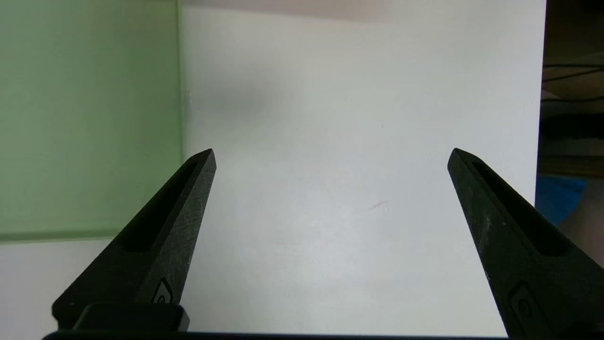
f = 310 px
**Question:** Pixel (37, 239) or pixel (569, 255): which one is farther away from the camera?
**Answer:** Pixel (37, 239).

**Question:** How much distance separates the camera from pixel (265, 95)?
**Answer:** Approximately 12.3 inches.

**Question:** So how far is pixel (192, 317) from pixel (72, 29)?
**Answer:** Approximately 11.7 inches.

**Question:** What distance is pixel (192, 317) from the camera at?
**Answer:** Approximately 12.4 inches.

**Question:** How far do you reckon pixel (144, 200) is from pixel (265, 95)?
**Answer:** Approximately 6.2 inches.

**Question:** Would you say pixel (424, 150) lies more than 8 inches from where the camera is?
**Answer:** Yes.

